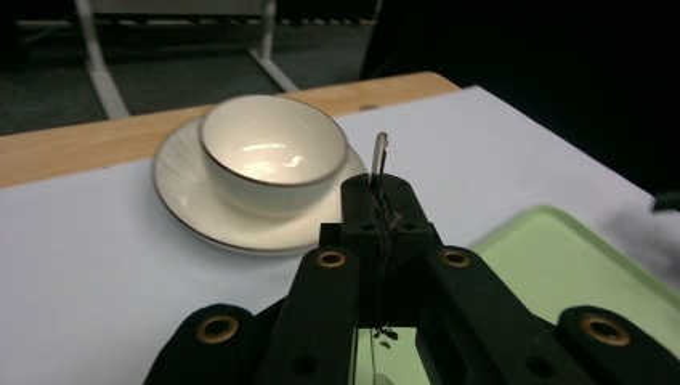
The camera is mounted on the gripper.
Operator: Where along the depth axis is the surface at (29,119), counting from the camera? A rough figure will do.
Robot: About 118cm.
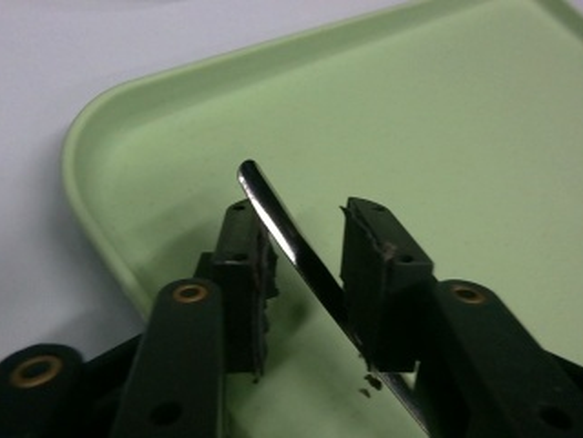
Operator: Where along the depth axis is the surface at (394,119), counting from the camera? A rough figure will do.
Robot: About 18cm.
